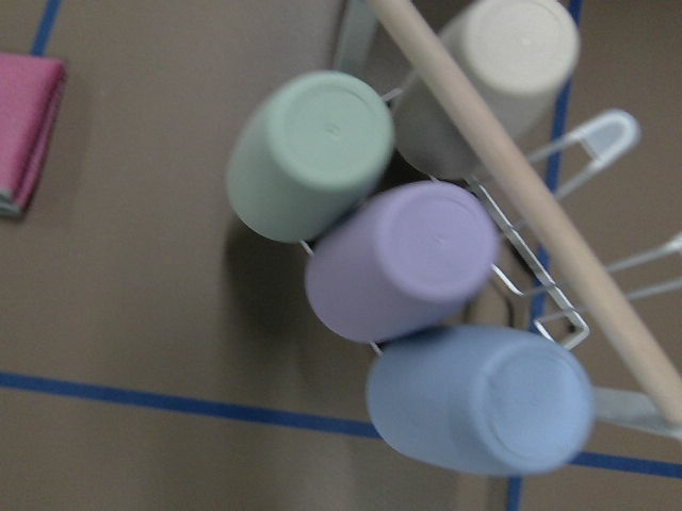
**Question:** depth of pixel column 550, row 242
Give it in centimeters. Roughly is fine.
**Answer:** Around 21 cm.

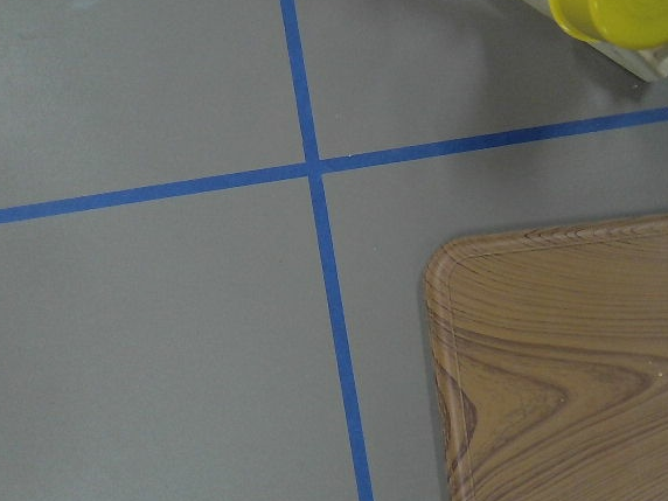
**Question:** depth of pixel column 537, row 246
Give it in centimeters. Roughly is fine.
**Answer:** Around 37 cm.

